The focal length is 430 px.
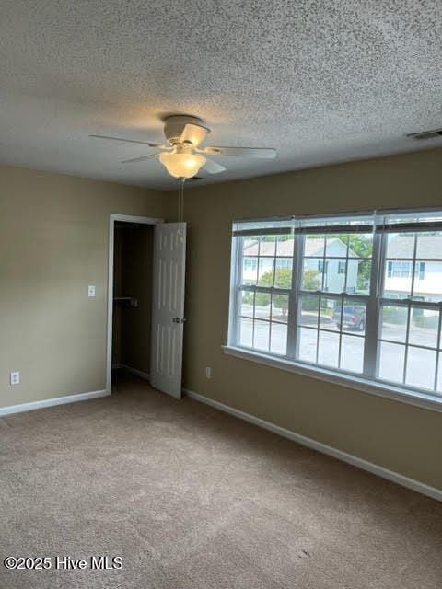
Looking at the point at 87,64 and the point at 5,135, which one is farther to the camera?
the point at 5,135

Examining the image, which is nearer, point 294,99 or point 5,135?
point 294,99

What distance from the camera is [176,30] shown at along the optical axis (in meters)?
1.59

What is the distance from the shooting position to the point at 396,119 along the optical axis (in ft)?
8.01

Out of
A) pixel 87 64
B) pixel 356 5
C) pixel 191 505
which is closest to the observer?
pixel 356 5

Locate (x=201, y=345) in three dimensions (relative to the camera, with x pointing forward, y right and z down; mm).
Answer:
(4965, -231, 595)

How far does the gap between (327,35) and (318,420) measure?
9.92 ft

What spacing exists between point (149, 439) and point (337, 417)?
1.68 m

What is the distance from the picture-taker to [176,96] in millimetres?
2195

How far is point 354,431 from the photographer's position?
11.4ft

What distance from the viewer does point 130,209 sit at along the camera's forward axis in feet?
16.7

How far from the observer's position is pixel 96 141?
3141 mm

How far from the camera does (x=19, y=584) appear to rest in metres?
2.11

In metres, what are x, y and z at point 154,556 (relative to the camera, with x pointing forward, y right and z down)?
(2.33, -0.36, 1.43)

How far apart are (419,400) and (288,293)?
149 centimetres

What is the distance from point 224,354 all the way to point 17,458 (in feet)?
7.17

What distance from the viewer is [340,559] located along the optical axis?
2367 mm

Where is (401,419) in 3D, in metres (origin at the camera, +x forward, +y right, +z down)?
(3.19, 1.35, 0.93)

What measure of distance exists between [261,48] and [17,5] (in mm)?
896

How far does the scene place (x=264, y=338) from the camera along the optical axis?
170 inches

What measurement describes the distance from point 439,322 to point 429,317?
0.08m

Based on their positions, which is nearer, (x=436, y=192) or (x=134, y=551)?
(x=134, y=551)

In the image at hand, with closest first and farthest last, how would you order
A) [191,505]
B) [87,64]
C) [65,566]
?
[87,64]
[65,566]
[191,505]
